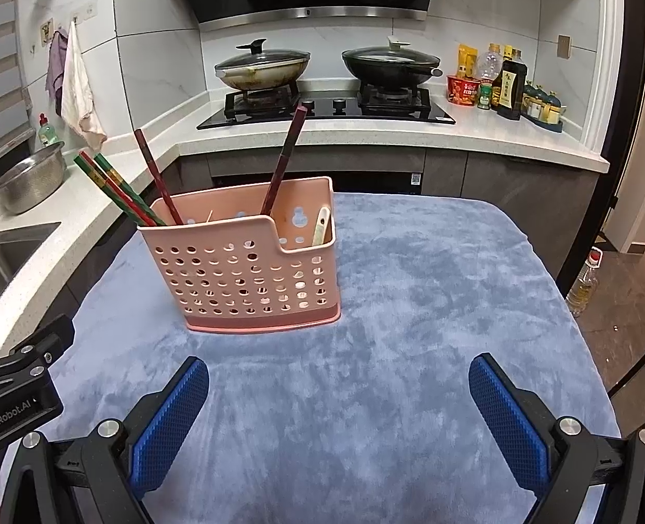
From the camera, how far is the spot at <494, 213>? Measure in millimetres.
519 millimetres

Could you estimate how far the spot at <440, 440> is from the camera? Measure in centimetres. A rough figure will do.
23 centimetres

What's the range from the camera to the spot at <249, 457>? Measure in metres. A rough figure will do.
0.23 metres

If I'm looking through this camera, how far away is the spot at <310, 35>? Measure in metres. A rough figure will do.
1.05 metres

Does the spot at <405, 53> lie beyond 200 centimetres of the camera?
No

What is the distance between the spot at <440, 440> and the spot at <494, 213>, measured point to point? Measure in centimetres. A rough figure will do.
43 centimetres

